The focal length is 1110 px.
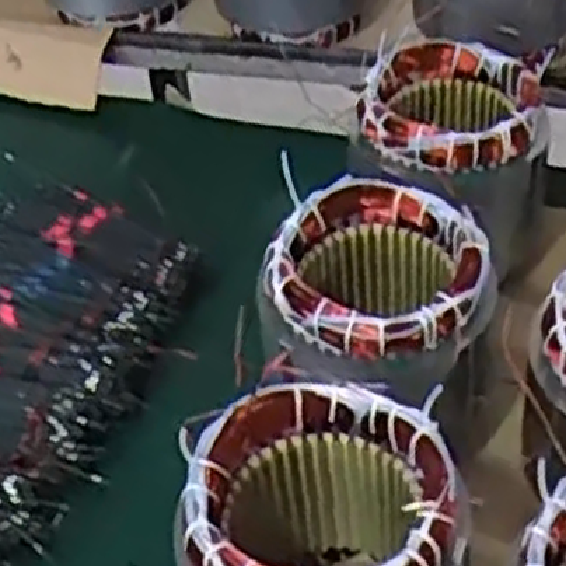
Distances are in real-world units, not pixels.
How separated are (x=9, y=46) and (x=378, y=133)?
0.52m

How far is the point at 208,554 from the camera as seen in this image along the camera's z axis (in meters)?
0.56

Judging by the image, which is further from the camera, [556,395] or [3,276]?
[3,276]

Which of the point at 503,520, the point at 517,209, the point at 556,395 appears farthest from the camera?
the point at 517,209

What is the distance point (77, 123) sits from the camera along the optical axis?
1156mm

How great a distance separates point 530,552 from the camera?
550mm

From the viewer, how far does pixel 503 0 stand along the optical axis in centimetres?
99.7

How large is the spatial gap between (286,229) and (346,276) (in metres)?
0.08

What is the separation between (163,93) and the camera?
1152 millimetres

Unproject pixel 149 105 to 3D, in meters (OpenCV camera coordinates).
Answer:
(-0.140, -0.185, 1.157)

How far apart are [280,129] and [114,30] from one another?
20.3 cm

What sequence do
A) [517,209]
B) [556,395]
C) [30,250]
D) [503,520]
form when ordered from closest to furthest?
[556,395] < [503,520] < [517,209] < [30,250]

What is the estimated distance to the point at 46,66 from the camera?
1.18m

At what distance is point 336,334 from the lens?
685mm

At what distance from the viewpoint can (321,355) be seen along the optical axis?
702mm

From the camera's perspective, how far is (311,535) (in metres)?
0.71

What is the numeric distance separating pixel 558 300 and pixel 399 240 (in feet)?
0.46

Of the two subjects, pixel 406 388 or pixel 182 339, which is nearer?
pixel 406 388

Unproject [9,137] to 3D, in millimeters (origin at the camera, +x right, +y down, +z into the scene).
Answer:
(-275, -147, 1126)

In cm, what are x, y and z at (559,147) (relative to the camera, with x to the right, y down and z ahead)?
(26.0, -12.7, 102.4)

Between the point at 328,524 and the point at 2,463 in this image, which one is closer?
the point at 328,524

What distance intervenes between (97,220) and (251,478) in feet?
1.31

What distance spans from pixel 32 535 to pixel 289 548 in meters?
0.18
